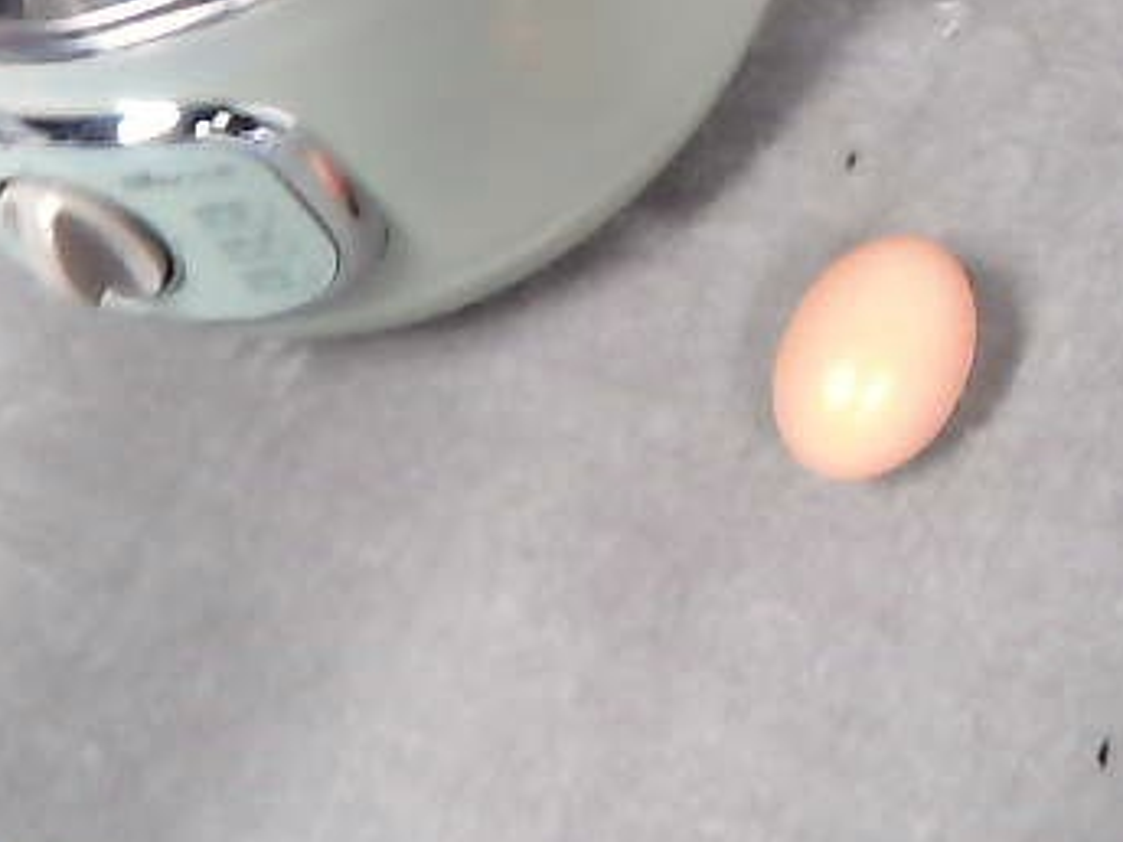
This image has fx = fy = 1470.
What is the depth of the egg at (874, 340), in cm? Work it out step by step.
Physical span ≈ 5.5 cm
Edge pixels: (874, 243), (874, 474)
Span in pixels = 474 − 243 = 231 px
Distance = focal length × physical span / span in pixels = 1470 × 5.5 / 231 = 35.0 cm
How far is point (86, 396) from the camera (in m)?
0.433
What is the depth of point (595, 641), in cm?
36.7
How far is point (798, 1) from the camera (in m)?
0.407
